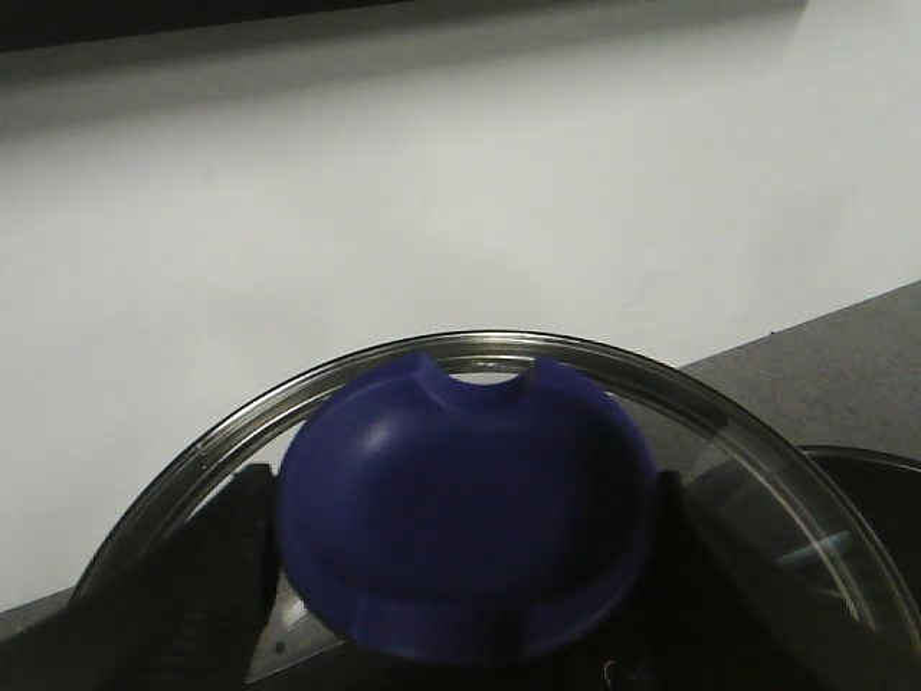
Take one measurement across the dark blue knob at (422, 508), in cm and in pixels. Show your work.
Physical size ~ 5.5 cm
Edges: (279, 503), (649, 516)
Size in the image = sqrt((649 - 279)**2 + (516 - 503)**2) = 370 px
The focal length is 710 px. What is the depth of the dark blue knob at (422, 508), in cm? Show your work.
Depth = focal length * physical size / size in the image = 710 * 5.5 / 370 = 10.6 cm
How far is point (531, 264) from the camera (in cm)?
43.7
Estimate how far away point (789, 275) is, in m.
0.564
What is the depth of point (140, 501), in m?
0.173
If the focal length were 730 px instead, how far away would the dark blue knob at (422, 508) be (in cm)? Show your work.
Depth = focal length * physical size / size in the image = 730 * 5.5 / 370 = 10.9 cm
